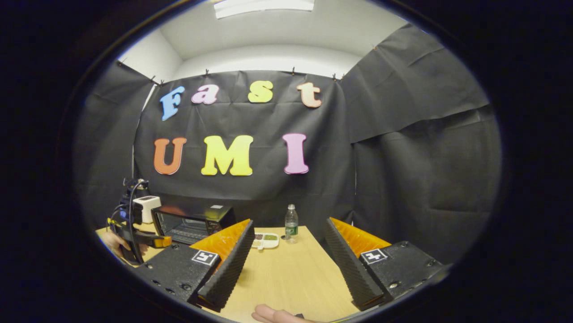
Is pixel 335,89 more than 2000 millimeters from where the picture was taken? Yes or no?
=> no
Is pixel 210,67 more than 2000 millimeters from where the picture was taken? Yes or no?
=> no
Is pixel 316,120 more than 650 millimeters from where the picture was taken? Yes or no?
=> yes
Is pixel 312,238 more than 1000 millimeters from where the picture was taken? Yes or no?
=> no
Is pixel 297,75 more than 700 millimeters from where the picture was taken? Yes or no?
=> yes
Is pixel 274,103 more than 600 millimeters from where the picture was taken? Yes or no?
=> yes
